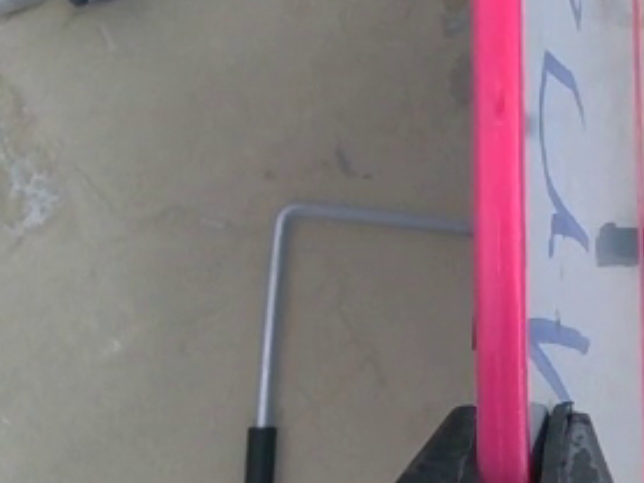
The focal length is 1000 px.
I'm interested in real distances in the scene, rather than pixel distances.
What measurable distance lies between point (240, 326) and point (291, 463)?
0.053m

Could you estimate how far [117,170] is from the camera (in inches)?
14.67

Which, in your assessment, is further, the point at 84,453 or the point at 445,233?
the point at 445,233

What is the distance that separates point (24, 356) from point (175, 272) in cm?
5.5

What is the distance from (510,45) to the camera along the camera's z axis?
11.9cm

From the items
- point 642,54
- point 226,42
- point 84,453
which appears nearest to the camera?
point 84,453

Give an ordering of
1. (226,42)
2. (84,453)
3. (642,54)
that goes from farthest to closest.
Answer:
1. (642,54)
2. (226,42)
3. (84,453)

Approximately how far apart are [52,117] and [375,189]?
0.372 feet

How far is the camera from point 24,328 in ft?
1.186

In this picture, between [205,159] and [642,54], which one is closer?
[205,159]

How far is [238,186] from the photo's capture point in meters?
0.381

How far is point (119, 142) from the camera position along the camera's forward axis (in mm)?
374

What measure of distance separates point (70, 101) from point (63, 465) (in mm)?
123

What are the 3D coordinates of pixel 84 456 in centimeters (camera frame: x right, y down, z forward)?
(-7.6, 7.2, 36.1)

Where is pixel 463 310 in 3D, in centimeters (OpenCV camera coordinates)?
(5.6, 2.7, 39.6)

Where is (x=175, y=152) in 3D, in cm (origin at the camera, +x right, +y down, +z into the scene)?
(-4.9, -3.1, 37.8)

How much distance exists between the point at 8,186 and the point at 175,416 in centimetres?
9.4

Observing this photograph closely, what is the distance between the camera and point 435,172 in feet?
1.307

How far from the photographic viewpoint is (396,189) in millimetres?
394

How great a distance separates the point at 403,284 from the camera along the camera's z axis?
39.1cm

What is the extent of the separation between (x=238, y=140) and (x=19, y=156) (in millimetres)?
71

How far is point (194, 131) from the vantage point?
38.0cm
